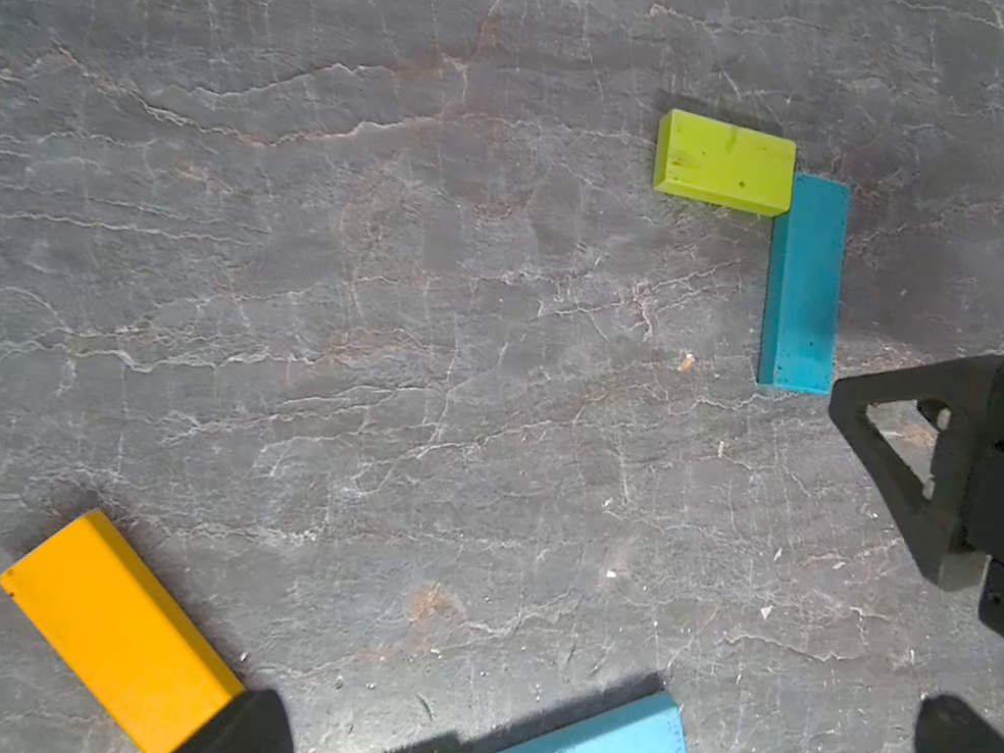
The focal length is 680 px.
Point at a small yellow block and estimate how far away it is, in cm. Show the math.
Position in the image: (718, 164)
Endpoints: (657, 147), (791, 178)
Apparent size = √((791 - 657)² + (178 - 147)²) = 138 px
Actual size ≈ 6.2 cm
Distance from the camera = focal length × actual size / apparent size = 680 × 6.2 / 138 = 30.6 cm
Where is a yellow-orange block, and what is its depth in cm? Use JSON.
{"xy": [105, 614], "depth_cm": 22.2}
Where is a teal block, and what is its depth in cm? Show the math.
Position in the image: (806, 241)
Endpoints: (793, 389), (816, 176)
Apparent size = √((816 - 793)² + (389 - 176)²) = 214 px
Actual size ≈ 8.9 cm
Distance from the camera = focal length × actual size / apparent size = 680 × 8.9 / 214 = 28.3 cm
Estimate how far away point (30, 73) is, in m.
0.231
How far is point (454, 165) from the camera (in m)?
0.272
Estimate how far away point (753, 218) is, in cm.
31.0
